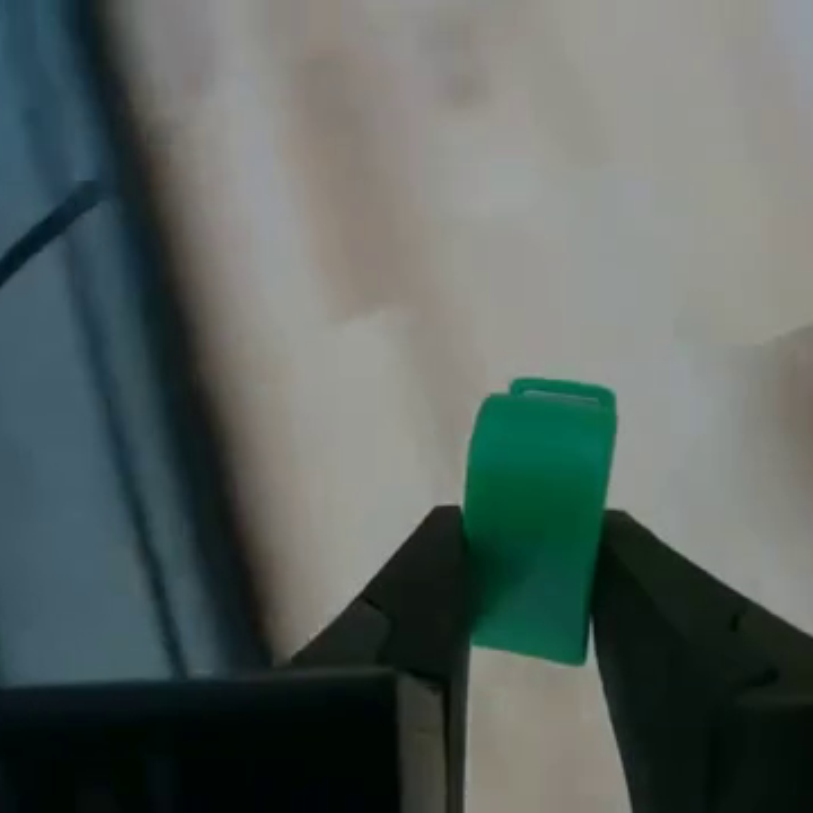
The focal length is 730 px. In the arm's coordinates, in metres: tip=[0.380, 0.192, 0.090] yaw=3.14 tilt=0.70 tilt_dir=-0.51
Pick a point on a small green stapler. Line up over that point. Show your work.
Small green stapler: pixel (540, 525)
Spot straight below the gripper: (737, 478)
Error right in the picture ≈ 0.009 m (as if seen from straight overhead; perspective puts the point's pixel left of the landing spot)
Error up in the picture ≈ 0.006 m (as if seen from straight overhead; perspective puts the point's pixel below the landing spot)
Picture right, in the arm's axes = (cos(yaw), sin(yaw)) = (cos(3.14), sin(3.14)) = (-1.000, 0.002)
Picture up, in the arm's axes = (-sin(yaw), cos(yaw)) = (-0.002, -1.000)
Move = error right × picture right + error up × picture up = 0.009 × (-1.000, 0.002) + 0.006 × (-0.002, -1.000) = (-0.009, -0.006) m
New position = tip + move = (0.380, 0.192) + (-0.009, -0.006) = (0.371, 0.186) m
Length of the move = √((-0.009)² + (-0.006)²) = 0.011 m
Lined up before moving (within 0.02 m)? 0.011 < 0.02, so yes
